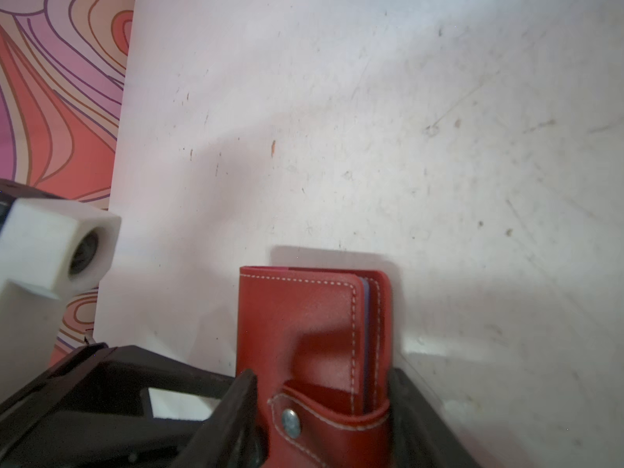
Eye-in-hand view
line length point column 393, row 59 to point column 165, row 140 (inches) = 11
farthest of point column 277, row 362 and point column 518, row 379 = point column 277, row 362
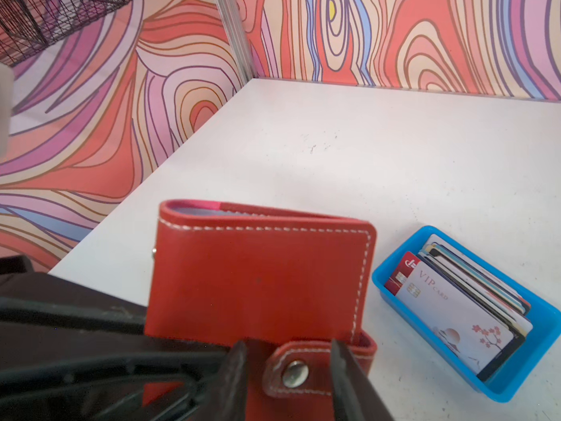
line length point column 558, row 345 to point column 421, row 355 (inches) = 5
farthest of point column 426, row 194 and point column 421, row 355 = point column 426, row 194
